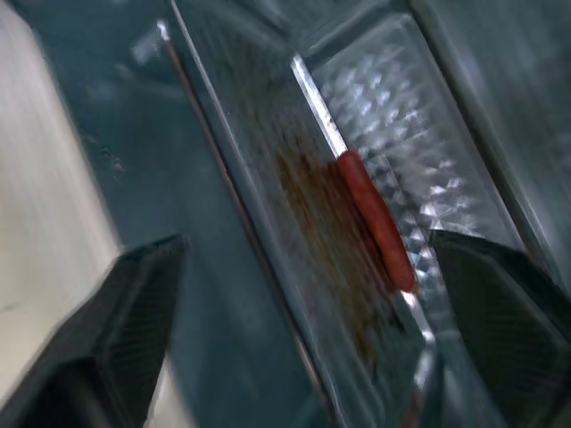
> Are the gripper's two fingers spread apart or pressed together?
The gripper's two fingers are spread apart.
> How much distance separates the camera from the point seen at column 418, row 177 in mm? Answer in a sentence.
In camera coordinates, the point seen at column 418, row 177 has a depth of 327 mm.
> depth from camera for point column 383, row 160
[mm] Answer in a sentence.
The distance between the camera and point column 383, row 160 comes out to 340 mm.
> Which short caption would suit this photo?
A reddish-brown, sausage-shaped item rests along a shiny metal edge beside a brown-stained surface.
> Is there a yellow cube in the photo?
No, there isn't one.
